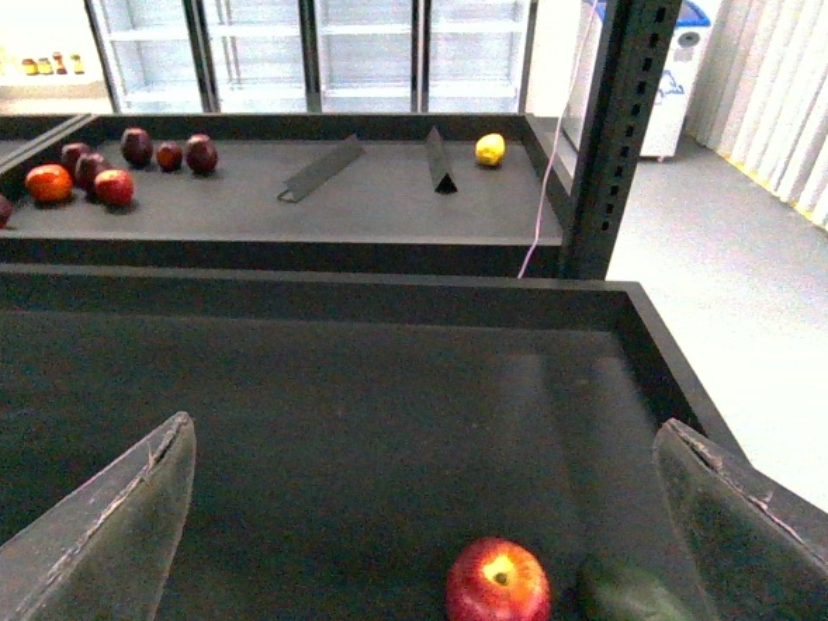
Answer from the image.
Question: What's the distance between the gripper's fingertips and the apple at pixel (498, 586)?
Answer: I'd put it at 38.6 centimeters.

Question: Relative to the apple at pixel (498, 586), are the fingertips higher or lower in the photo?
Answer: In the photo, the fingertips appear higher than the apple at pixel (498, 586).

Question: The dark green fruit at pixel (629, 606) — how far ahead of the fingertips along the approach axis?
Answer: That'd be 17.2 centimeters.

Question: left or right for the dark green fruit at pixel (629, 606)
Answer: The answer is right.

